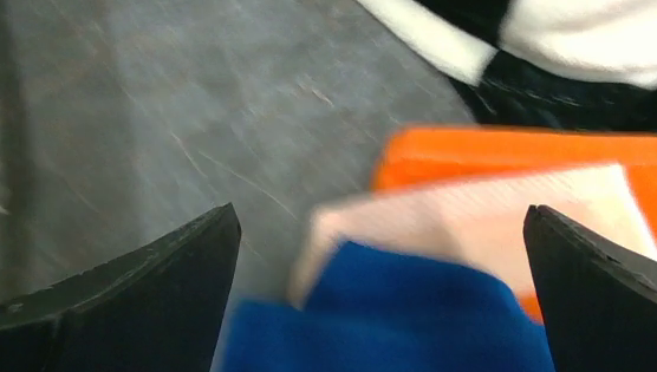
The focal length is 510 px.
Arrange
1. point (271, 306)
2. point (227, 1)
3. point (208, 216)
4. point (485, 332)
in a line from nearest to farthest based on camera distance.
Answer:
1. point (208, 216)
2. point (485, 332)
3. point (271, 306)
4. point (227, 1)

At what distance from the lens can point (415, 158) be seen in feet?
0.740

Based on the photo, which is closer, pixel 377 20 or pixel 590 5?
pixel 590 5

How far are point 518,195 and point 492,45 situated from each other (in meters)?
0.084

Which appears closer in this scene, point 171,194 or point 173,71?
point 171,194

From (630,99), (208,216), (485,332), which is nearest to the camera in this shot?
(208,216)

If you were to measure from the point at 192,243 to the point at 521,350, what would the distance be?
0.342ft

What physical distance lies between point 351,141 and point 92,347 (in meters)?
0.186

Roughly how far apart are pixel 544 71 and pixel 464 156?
67 millimetres

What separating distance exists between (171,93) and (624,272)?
22.2 cm

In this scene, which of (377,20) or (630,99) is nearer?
(630,99)

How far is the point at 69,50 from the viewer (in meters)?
0.263

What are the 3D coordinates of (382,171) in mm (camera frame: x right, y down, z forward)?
(25, -6, 229)

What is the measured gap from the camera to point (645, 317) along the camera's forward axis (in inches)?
3.01

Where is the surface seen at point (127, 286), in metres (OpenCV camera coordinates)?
(-0.034, 0.017, 0.092)

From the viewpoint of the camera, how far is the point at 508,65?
249mm

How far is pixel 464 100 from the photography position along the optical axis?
0.267m

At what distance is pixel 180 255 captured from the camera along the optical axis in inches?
4.40

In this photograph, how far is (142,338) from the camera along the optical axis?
0.318 feet

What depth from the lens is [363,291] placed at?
0.180 m

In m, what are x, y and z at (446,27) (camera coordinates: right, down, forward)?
(0.062, -0.084, 0.261)

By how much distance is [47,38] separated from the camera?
26.5cm

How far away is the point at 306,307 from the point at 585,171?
13.9cm
